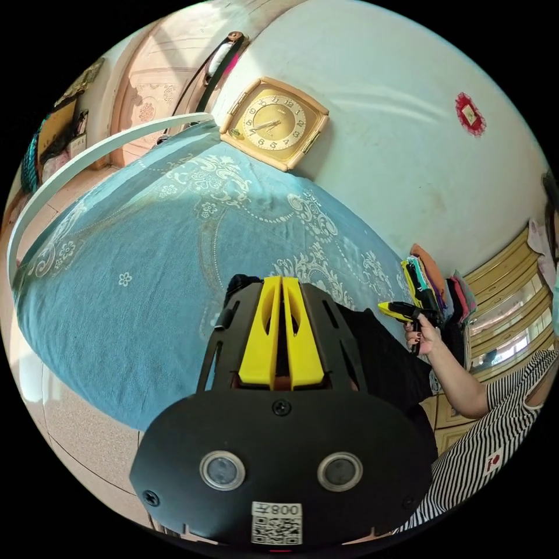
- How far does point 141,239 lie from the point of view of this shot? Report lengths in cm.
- approx. 29.3 cm
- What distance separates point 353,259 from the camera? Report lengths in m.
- approx. 0.773 m
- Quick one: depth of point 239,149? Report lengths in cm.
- approx. 70.4 cm
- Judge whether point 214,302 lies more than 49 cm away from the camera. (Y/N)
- N
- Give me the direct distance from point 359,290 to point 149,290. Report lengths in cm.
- approx. 73.7 cm
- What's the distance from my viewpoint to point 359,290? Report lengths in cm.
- approx. 68.0 cm
